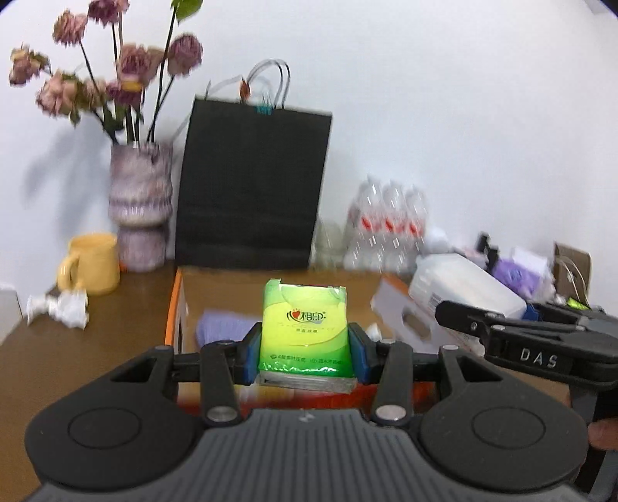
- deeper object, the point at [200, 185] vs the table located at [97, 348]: the point at [200, 185]
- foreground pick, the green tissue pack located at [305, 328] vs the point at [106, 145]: the green tissue pack located at [305, 328]
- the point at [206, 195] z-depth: 47 centimeters
